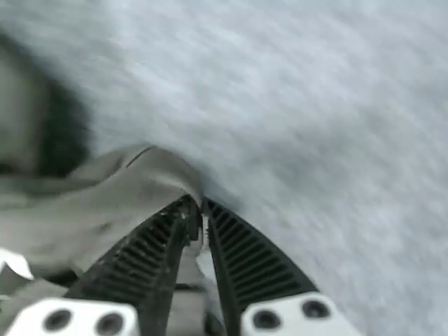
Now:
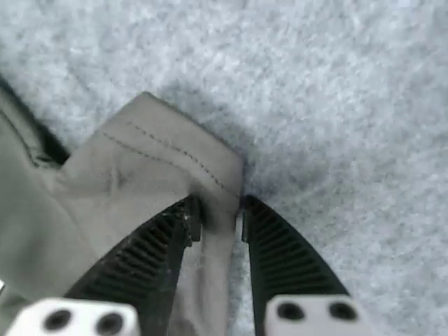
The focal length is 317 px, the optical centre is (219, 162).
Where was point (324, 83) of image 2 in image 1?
[322, 53]
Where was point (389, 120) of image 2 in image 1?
[377, 78]
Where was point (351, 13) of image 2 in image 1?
out of view
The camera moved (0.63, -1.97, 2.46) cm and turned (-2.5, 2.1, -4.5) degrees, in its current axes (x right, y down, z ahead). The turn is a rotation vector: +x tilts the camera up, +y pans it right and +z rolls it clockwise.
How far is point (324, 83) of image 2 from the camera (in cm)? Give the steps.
In image 1: (322, 53)
Lens distortion: small
With the camera's turn undone = (322, 53) rotated by (2.5, -2.1, 4.5) degrees = (320, 47)
Parallax in y = 47 − 83 = -36 px
Pixels from centre = 47 − 162 = -115 px
Depth = (focal length × move down − pixels from centre × move ahead) ÷ parallax = (317 × (-1.97) − (-115) × 2.46) ÷ (-36) = (-624.49 − (-282.9)) ÷ (-36) = -341.59 ÷ (-36) = 9.5 cm
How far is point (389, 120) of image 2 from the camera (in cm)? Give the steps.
In image 1: (377, 78)
Lens distortion: small
With the camera's turn undone = (377, 78) rotated by (2.5, -2.1, 4.5) degrees = (371, 77)
Parallax in y = 77 − 120 = -43 px
Pixels from centre = 77 − 162 = -85 px
Depth = (focal length × move down − pixels from centre × move ahead) ÷ parallax = (317 × (-1.97) − (-85) × 2.46) ÷ (-43) = (-624.49 − (-209.1)) ÷ (-43) = -415.39 ÷ (-43) = 9.7 cm
